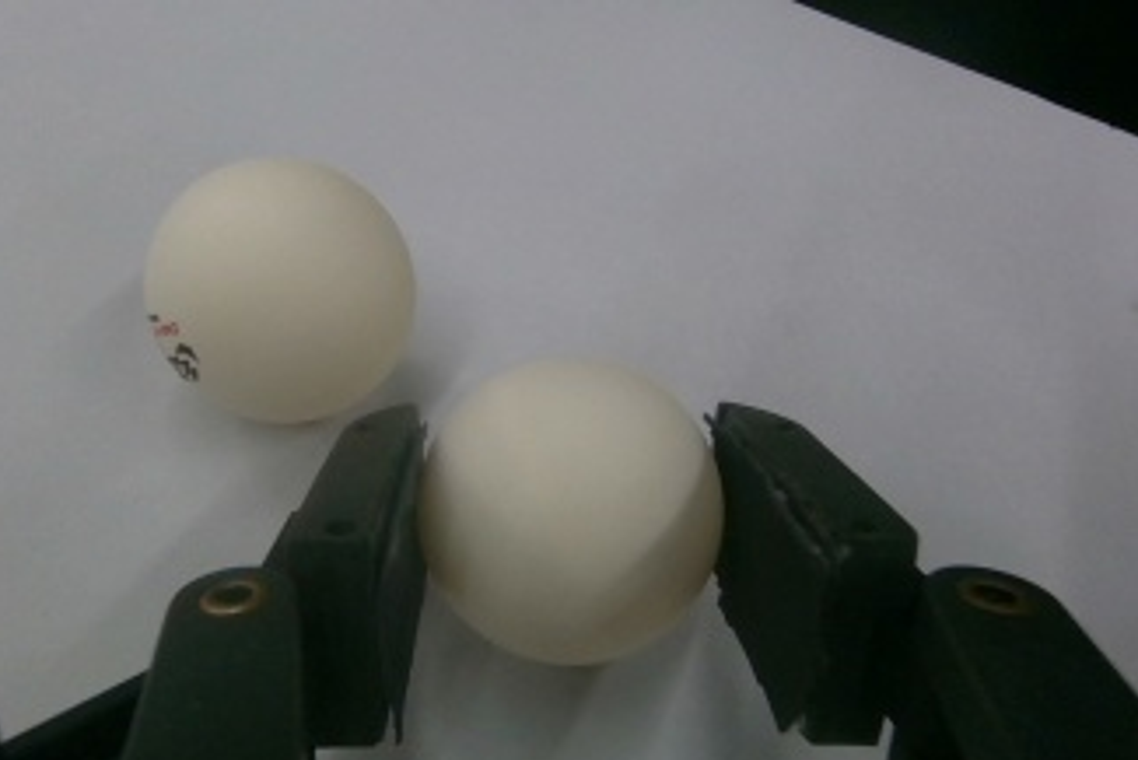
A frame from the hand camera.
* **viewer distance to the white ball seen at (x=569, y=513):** 7.4 centimeters
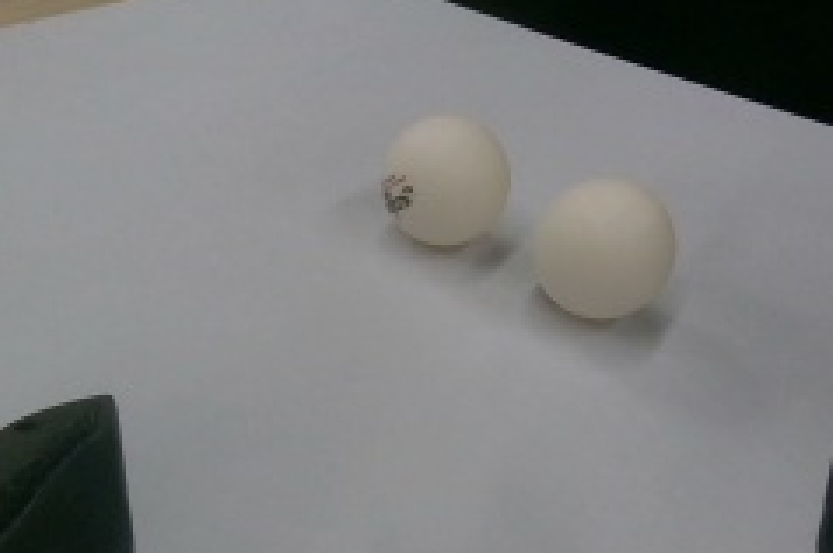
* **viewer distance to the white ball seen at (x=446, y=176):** 22.1 centimeters
